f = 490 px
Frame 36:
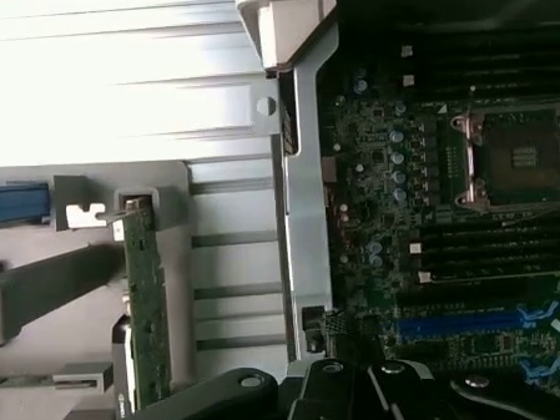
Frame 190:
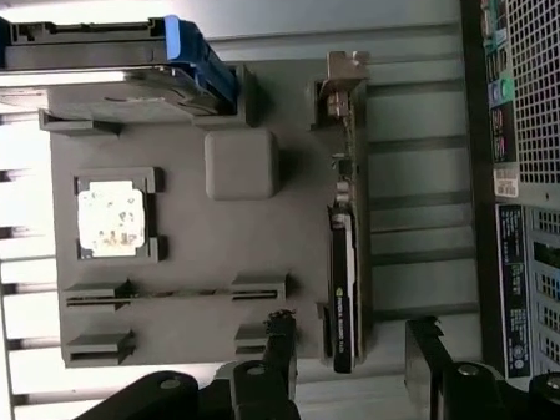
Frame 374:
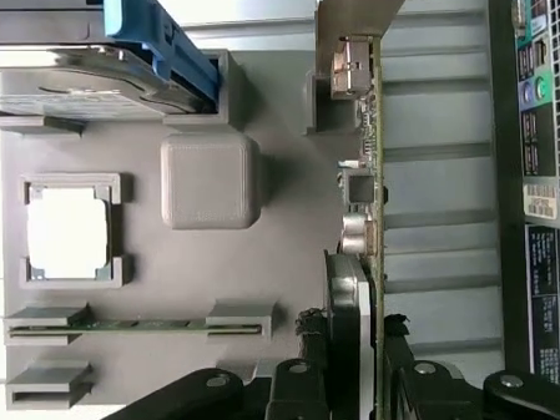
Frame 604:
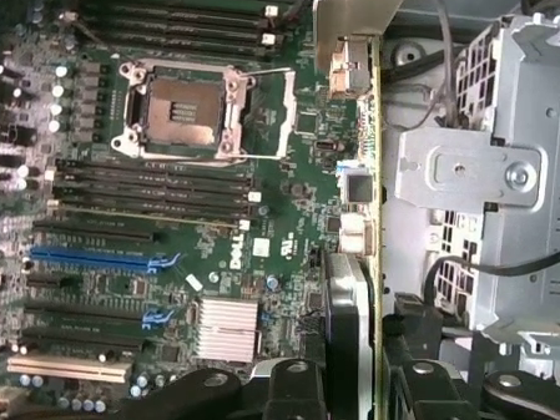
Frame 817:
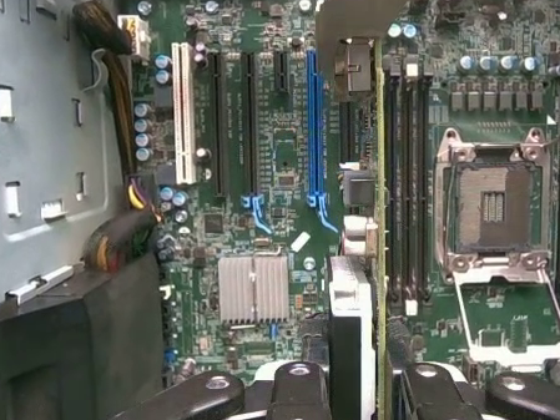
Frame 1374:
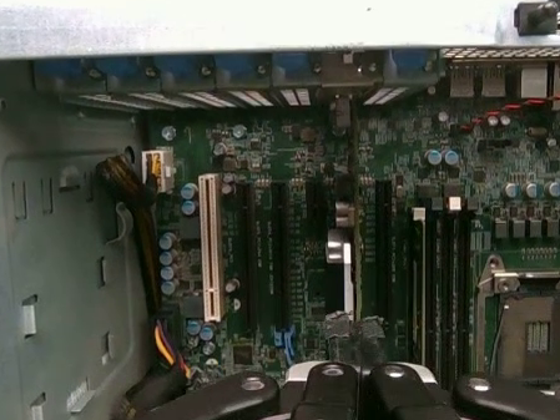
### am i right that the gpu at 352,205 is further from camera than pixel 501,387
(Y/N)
Y.

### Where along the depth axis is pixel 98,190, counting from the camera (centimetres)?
24.4 cm.

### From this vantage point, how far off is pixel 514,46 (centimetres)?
13.6 cm.

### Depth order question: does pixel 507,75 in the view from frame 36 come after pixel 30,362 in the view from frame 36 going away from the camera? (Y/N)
N.

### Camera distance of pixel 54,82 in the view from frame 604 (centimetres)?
38.0 cm.

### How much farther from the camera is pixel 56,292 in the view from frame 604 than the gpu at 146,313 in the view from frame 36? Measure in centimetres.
6.4 cm.

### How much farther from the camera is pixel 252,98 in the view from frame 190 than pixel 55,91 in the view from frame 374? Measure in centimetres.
13.6 cm.

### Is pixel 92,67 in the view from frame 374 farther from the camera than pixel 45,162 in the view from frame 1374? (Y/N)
N.

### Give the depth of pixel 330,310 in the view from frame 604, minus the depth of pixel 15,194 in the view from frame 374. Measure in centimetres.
-16.5 cm.

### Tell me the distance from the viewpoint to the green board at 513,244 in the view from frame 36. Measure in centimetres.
34.2 cm.

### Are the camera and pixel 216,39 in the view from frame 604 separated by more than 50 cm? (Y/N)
N.

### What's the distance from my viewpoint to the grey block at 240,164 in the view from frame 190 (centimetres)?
20.0 cm.

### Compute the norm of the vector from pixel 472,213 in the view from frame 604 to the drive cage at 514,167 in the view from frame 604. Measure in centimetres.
3.8 cm.

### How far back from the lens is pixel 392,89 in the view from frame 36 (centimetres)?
34.0 cm.

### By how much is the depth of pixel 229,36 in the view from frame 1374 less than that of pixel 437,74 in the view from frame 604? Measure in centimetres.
23.8 cm.

